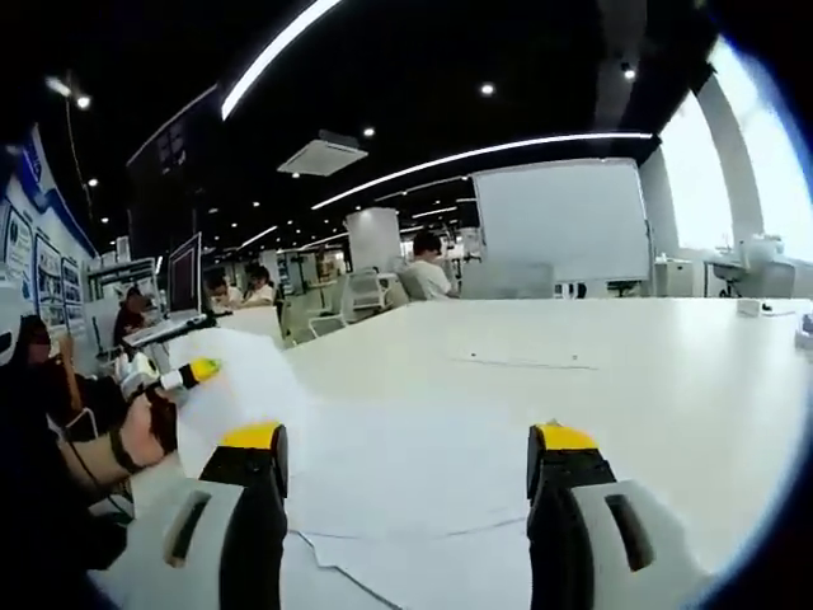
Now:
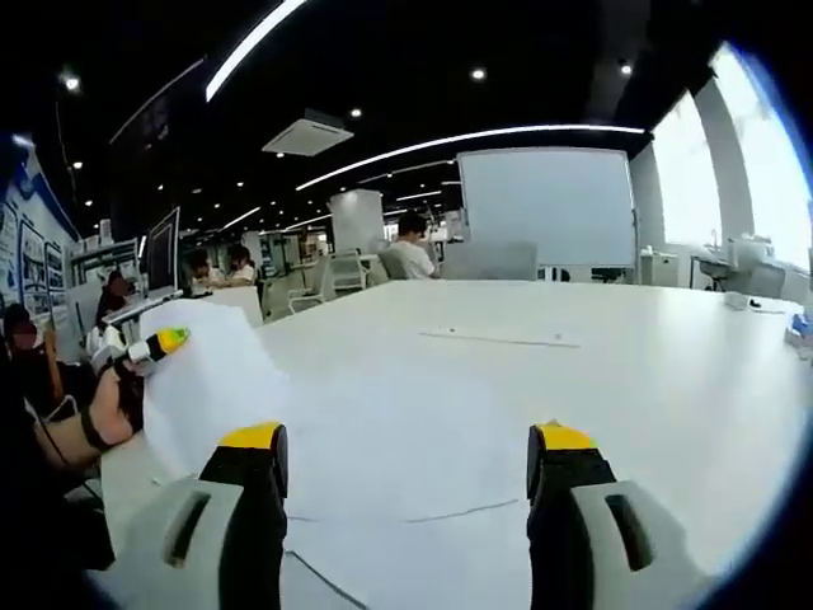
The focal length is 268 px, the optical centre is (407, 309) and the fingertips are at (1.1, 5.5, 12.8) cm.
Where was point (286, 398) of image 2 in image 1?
[313, 421]
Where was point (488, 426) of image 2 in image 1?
[506, 447]
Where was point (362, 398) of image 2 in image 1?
[390, 423]
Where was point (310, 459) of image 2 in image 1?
[336, 480]
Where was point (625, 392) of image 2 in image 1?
[637, 410]
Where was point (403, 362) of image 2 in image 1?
[427, 388]
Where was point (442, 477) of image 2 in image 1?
[463, 496]
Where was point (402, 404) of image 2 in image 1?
[427, 429]
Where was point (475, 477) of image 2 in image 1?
[490, 492]
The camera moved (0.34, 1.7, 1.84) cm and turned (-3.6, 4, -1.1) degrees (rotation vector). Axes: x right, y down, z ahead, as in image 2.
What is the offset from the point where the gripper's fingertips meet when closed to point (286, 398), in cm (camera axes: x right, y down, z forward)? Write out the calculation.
Match in image 1: (313, 421)
Lens distortion: too large to triangulate
Depth ≈ 30.4 cm
Right of the camera ≈ -15.4 cm
Down from the camera ≈ 11.4 cm
From the fingertips = (right, down, depth) - fingertips = (-15.4, 11.4, 30.4) - (1.1, 5.5, 12.8) = (-16.5, 5.9, 17.6) cm
If I closed now, would that point be between the fingertips? no
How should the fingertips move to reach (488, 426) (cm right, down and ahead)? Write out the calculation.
Match in image 1: (506, 447)
Lens distortion: too large to triangulate
Depth ≈ 22.7 cm
Right of the camera ≈ 7.6 cm
Down from the camera ≈ 11.1 cm
From the fingertips = (right, down, depth) - fingertips = (7.6, 11.1, 22.7) - (1.1, 5.5, 12.8) = (6.5, 5.6, 9.9) cm
If I closed now, would that point be between the fingertips? no
